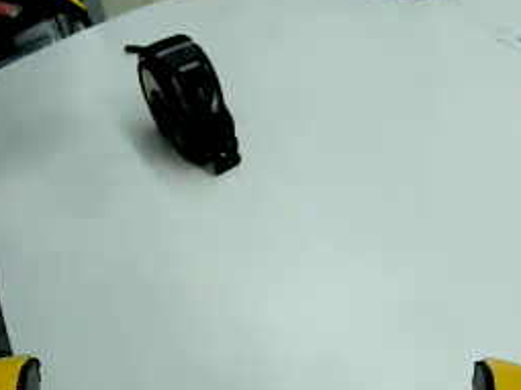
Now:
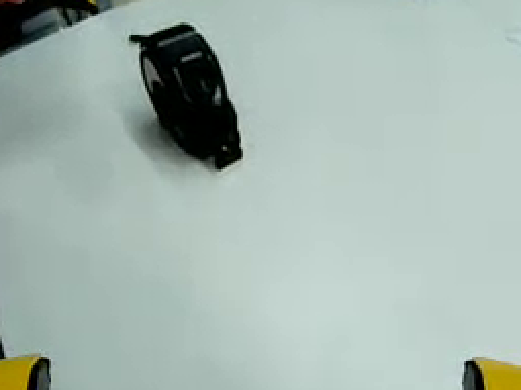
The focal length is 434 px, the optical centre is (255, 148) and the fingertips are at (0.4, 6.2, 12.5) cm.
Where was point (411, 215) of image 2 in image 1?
[406, 216]
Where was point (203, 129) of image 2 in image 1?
[201, 136]
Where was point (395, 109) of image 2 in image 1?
[388, 112]
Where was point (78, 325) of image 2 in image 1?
[79, 328]
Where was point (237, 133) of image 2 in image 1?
[235, 139]
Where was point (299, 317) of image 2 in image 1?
[301, 316]
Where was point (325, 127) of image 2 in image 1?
[320, 132]
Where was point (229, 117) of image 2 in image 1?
[227, 124]
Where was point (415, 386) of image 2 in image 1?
[416, 387]
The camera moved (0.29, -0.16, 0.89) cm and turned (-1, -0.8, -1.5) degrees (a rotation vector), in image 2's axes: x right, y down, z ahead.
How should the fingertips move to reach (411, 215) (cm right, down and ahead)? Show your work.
Same point in image 1: (406, 216)
Lens distortion: small
Corrected for the turn = (406, 216) rotated by (1, 0.8, 1.5) degrees = (411, 213)
Disparity in y = 213 - 215 = -2 px, too small to triangulate
Estimated depth ≈ 24.8 cm
Right of the camera ≈ 9.4 cm
Down from the camera ≈ 4.0 cm
Offset = (right, down, depth) - fingertips = (9.4, 4.0, 24.8) - (0.4, 6.2, 12.5) = (9.0, -2.2, 12.3) cm
Between the fingers? no
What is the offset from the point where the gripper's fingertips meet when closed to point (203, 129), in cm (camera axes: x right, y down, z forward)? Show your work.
Same point in image 1: (201, 136)
Lens distortion: small
Corrected for the turn = (201, 136) rotated by (1, 0.8, 1.5) degrees = (208, 127)
Disparity in x = 208 - 203 = 5 px, too small to triangulate
Estimated depth ≈ 31.8 cm
Right of the camera = (x - centre x) × depth / focal length = (203 - 255) × 31.8 / 434 = -3.8 cm
Down from the camera = (y - centre y) × depth / focal length = (129 - 148) × 31.8 / 434 = -1.4 cm
Offset = (right, down, depth) - fingertips = (-3.8, -1.4, 31.8) - (0.4, 6.2, 12.5) = (-4.2, -7.6, 19.3) cm
Between the fingers? no
